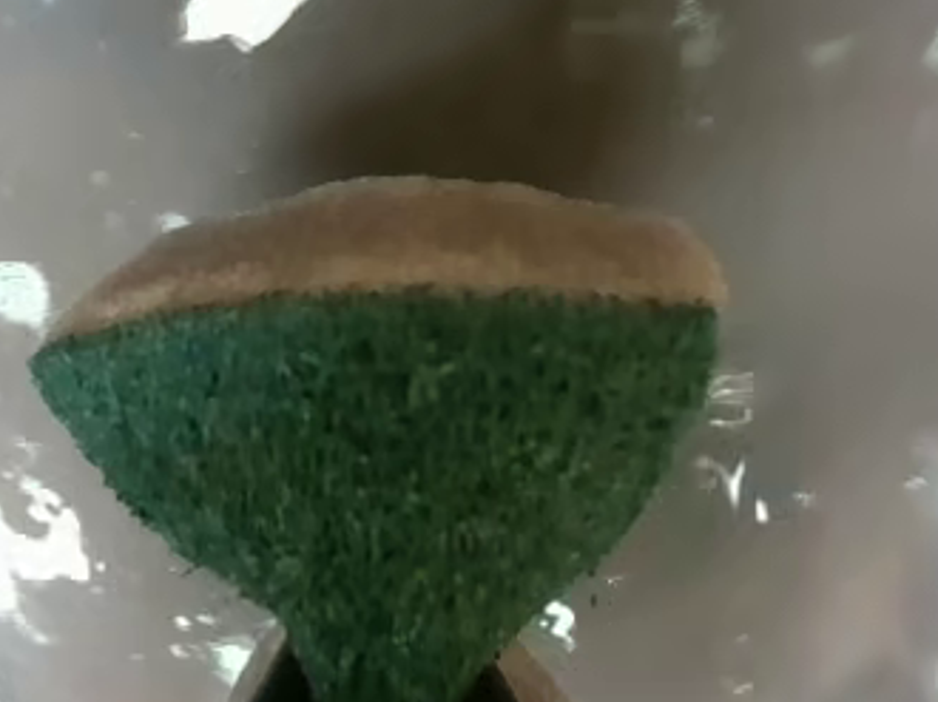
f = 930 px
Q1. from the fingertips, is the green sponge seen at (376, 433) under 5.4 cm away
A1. yes

